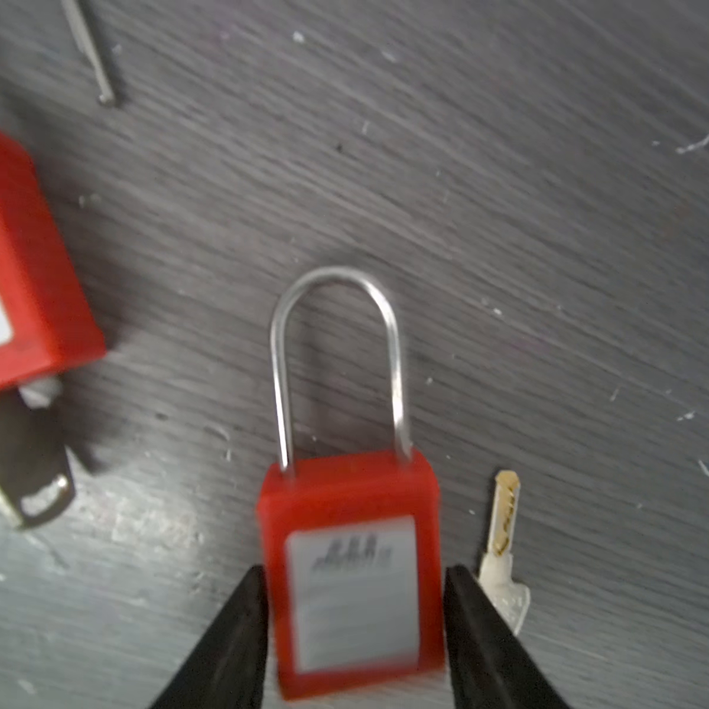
1. Suppose a toss meant for the key at pixel (x=510, y=594) hit the red padlock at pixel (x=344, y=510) instead. Did it go wide to the left or right of the target, as seen by the camera?
left
2. A pointer held at the red padlock should indicate the key at pixel (x=510, y=594). Which way in the image does it aim horizontally, right or left?
right
